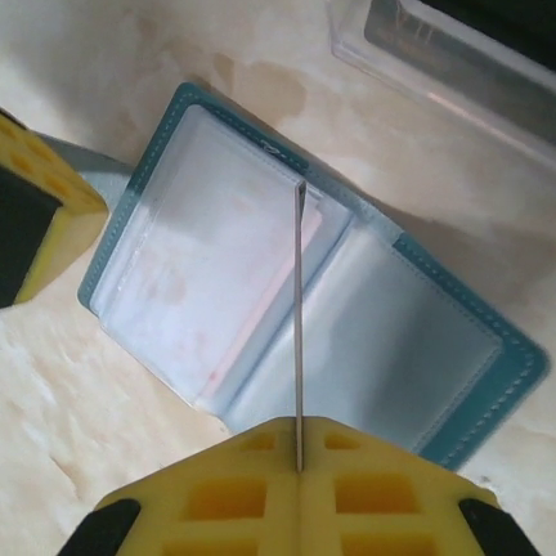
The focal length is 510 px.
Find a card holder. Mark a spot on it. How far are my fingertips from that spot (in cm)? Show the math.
Where the fingertips would meet: at (302, 443), depth ≈ 9.3 cm
Card holder: at (415, 363), depth ≈ 14.1 cm
Ahead = object depth − fingertip depth = 14.1 − 9.3 = 4.8 cm
Right of the fingertips ≈ 3.2 cm
Down from the fingertips ≈ -0.4 cm
Distance = √(ahead² + right² + down²) = √(4.8² + 3.2² + (-0.4)²) = 5.8 cm
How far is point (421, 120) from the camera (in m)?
0.162
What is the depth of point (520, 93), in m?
0.145
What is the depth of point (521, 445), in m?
0.165
